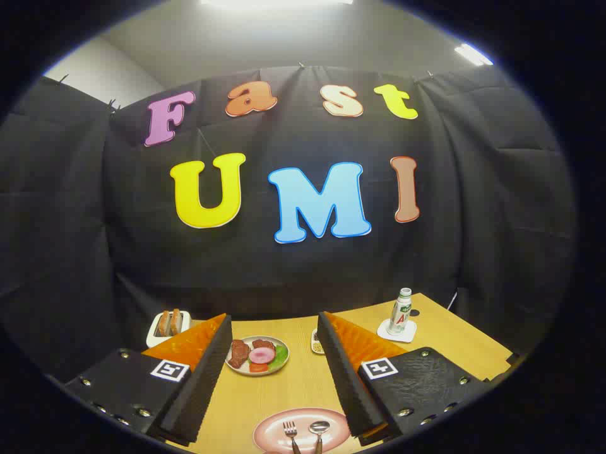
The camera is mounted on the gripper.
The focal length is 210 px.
- distance from the spot at pixel <323, 99> to the spot at pixel <340, 326> (cm): 91.0
- distance from the spot at pixel <191, 126> to the spot at pixel <241, 375> (cm): 103.4
- distance from the spot at pixel <219, 219> to the spot at pixel <302, 230> (cm): 30.3
- the spot at pixel <241, 375> distance to camera (cm): 41.9
- the spot at pixel <219, 219> depth value (cm): 69.6
- camera depth of the spot at pixel <191, 126> (cm): 66.3
